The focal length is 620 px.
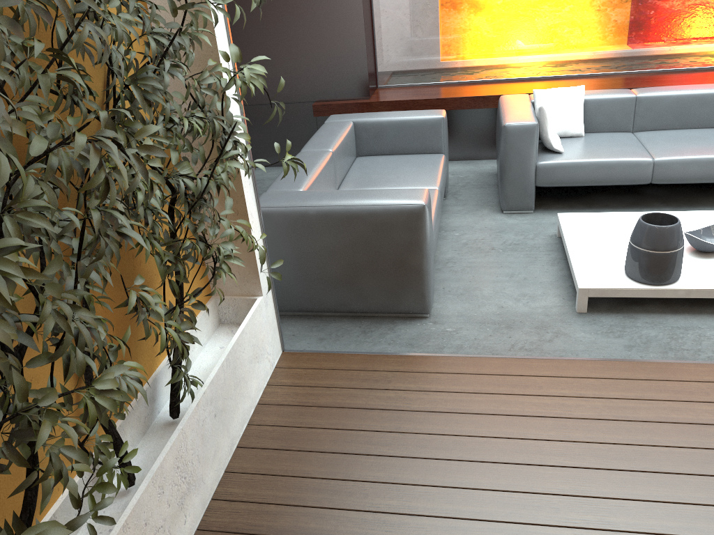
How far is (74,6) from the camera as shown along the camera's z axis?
1.57m

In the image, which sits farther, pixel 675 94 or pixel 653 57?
pixel 653 57

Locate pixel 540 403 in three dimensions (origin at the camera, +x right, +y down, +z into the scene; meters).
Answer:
(0.77, 0.57, 2.60)

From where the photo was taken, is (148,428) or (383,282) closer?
(148,428)

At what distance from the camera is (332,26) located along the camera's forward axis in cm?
530

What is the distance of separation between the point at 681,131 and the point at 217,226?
3806mm

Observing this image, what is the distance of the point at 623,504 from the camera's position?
211 cm

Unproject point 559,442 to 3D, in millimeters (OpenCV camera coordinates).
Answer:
(784, 679, 2394)

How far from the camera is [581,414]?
99.2 inches

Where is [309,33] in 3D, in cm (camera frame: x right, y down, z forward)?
(-41, -203, 537)

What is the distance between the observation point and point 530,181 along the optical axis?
14.2ft

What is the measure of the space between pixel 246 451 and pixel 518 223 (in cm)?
261

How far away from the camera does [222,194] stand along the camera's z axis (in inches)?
104

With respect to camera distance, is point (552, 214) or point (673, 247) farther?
point (552, 214)

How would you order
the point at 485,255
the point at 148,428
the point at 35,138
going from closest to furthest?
the point at 35,138 < the point at 148,428 < the point at 485,255

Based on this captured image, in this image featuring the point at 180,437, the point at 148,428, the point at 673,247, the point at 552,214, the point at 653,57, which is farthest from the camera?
the point at 653,57

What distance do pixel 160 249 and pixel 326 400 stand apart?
1116mm

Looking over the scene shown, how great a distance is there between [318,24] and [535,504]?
14.5ft

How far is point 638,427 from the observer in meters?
2.43

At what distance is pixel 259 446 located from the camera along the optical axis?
2.52 metres

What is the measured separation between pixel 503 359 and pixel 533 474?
0.72m

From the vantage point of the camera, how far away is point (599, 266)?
3.34 meters

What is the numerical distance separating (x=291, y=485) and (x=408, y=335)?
3.61 feet
